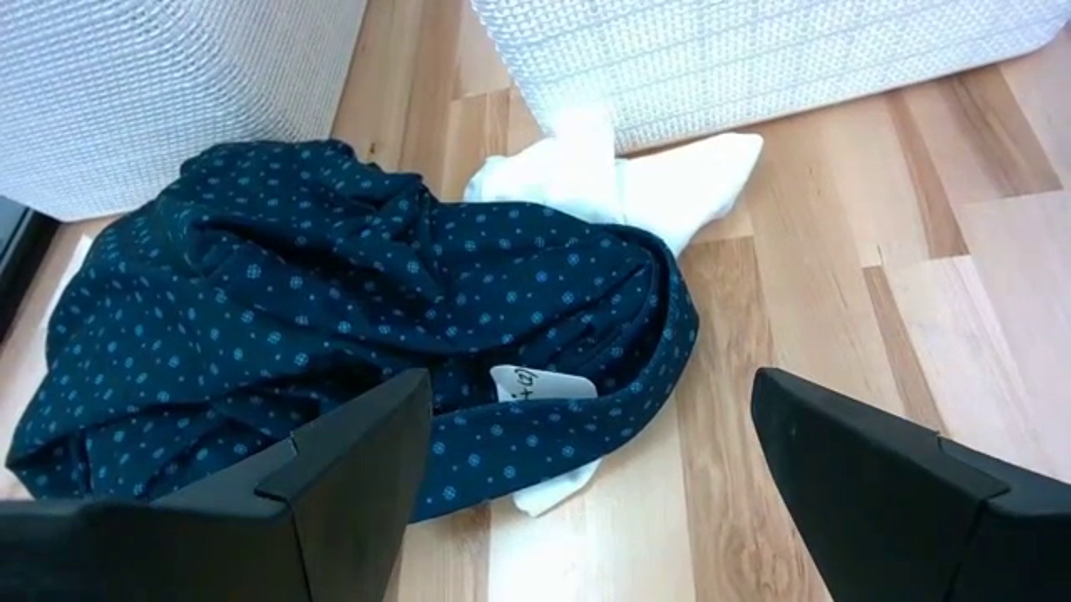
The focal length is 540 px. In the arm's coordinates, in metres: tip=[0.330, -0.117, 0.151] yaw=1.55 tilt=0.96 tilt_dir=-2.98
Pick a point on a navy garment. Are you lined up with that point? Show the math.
Navy garment: pixel (335, 333)
Spot straight below the gripper: (653, 531)
Offset right in the image ≈ -0.105 m
Offset up in the image ≈ 0.061 m
Image right, in the arm's axes = (cos(yaw), sin(yaw)) = (cos(1.55), sin(1.55)) = (0.021, 1.000)
Image up, in the arm's axes = (-sin(yaw), cos(yaw)) = (-1.000, 0.021)
Move = offset right × image right + offset up × image up = -0.105 × (0.021, 1.000) + 0.061 × (-1.000, 0.021) = (-0.063, -0.104) m
Goal = tip + move = (0.330, -0.117) + (-0.063, -0.104) = (0.267, -0.221) m
Distance to move = √((-0.063)² + (-0.104)²) = 0.122 m
Lined up (within 0.02 m)? 0.122 ≥ 0.02, so no
